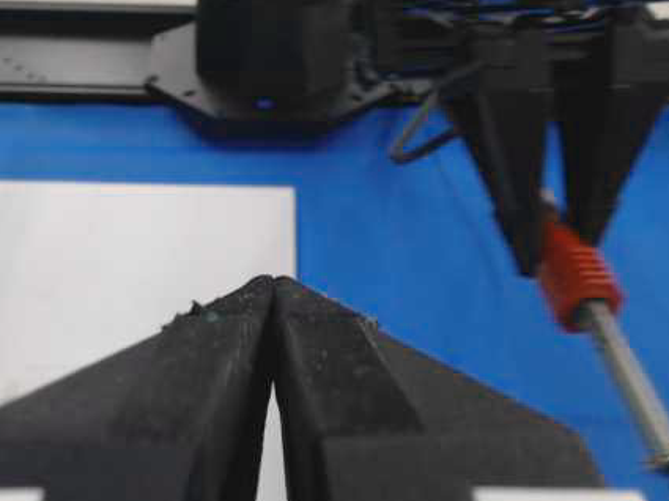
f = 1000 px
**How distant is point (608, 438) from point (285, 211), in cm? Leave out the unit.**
24.2

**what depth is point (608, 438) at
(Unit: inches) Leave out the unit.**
19.4

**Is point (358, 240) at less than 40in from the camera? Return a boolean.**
true

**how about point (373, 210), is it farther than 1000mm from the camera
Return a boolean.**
false

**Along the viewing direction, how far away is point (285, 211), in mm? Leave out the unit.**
630

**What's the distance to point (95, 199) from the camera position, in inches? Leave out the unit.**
24.6

